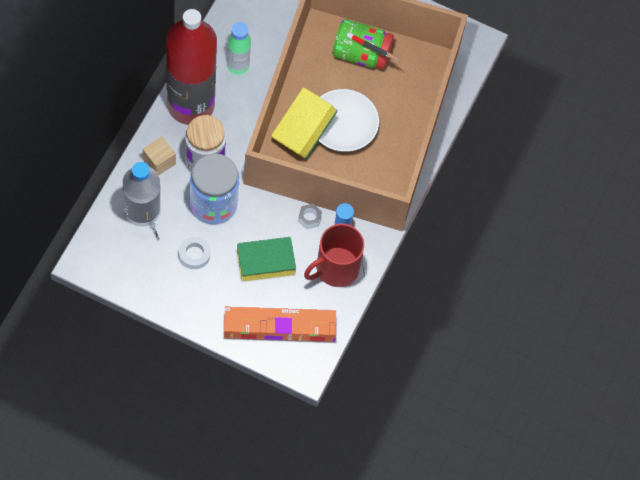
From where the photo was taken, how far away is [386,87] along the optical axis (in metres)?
3.694

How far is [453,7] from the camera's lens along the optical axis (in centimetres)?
449.7

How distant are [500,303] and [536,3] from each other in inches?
29.42

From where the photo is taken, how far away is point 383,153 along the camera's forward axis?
3.637 meters

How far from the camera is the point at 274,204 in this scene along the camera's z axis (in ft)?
11.758

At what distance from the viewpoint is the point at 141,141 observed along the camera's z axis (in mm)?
3619

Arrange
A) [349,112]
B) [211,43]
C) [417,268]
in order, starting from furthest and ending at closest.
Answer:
[417,268] > [349,112] > [211,43]

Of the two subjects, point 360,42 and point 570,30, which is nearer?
point 360,42

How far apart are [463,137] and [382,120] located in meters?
0.724

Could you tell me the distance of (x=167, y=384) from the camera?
4.081 meters

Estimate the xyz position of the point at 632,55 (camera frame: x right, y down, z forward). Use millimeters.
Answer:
(702, -415, 4475)

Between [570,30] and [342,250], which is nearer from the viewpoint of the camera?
[342,250]

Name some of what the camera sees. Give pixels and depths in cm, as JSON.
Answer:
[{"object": "sponge", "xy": [266, 259], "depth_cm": 350.4}]

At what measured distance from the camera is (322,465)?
4.031 m

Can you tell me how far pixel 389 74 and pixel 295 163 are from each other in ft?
0.848

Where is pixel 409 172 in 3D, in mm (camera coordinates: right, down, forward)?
(163, -123, 3625)

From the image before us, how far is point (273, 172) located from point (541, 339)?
0.916m

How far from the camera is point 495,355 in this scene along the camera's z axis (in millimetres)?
4154
